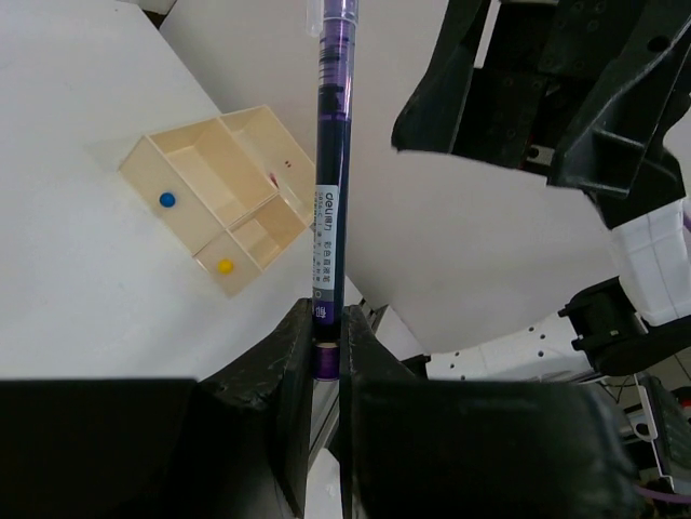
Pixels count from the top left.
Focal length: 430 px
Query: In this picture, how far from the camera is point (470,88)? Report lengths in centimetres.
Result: 24.2 cm
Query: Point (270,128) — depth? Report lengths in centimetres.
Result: 80.7 cm
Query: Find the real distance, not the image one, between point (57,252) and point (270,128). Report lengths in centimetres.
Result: 47.3 cm
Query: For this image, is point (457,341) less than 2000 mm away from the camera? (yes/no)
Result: Yes
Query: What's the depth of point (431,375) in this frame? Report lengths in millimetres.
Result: 582 mm
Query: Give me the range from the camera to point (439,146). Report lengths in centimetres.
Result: 22.6 cm
